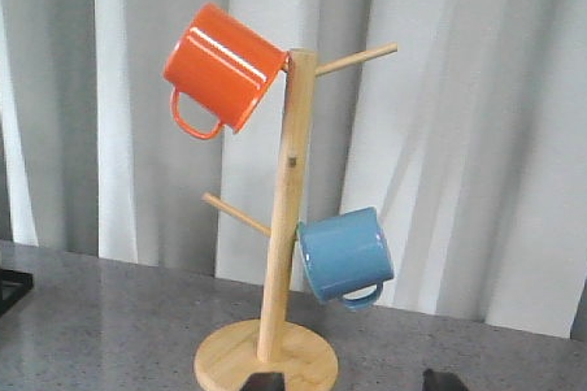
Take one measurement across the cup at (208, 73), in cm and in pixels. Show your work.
Physical span ≈ 6.8 cm
Edges: (173, 50), (256, 105)
Apparent span = sqrt((256 - 173)^2 + (105 - 50)^2) = 100 px
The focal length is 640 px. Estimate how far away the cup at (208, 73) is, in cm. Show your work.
Depth = focal length * physical span / apparent span = 640 * 6.8 / 100 = 43.5 cm
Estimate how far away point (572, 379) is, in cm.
66.0
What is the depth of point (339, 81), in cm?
65.3
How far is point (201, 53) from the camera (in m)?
0.456
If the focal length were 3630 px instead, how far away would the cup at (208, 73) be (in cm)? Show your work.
Depth = focal length * physical span / apparent span = 3630 * 6.8 / 100 = 246.8 cm
